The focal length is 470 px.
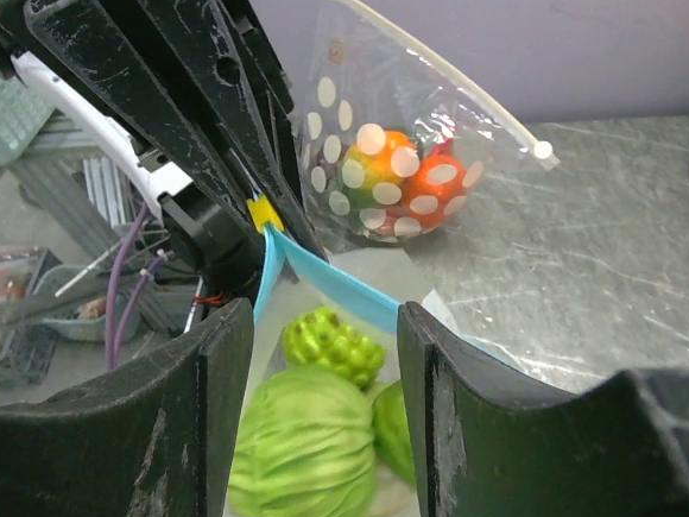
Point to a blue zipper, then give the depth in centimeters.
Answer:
(335, 284), 17.5 centimeters

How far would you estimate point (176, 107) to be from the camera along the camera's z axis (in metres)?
0.159

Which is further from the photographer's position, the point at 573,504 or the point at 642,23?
the point at 642,23

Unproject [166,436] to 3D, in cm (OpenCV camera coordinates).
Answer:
(-3.2, 3.2, 8.4)

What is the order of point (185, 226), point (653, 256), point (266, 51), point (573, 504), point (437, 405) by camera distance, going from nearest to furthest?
point (573, 504), point (437, 405), point (266, 51), point (185, 226), point (653, 256)

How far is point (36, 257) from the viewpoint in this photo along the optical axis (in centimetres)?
149.4

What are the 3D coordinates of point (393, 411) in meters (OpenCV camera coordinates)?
(0.028, 0.087, 0.265)

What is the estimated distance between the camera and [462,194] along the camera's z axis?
1.589ft

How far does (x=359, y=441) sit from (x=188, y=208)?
269 mm

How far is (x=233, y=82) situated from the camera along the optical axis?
160 millimetres

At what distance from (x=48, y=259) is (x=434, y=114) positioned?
1.494 metres

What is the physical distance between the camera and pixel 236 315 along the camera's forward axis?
138 millimetres

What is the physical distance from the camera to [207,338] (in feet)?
0.370

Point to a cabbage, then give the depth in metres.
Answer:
[305,458], 0.228 metres

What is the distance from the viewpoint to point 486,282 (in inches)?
20.15

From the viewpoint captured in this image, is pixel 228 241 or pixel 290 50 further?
pixel 290 50

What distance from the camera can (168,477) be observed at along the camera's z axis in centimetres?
8.4

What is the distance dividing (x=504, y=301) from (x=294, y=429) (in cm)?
32.9

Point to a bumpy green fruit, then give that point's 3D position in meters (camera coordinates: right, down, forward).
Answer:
(334, 346), at (-0.007, 0.060, 0.319)

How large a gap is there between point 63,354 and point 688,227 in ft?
5.184
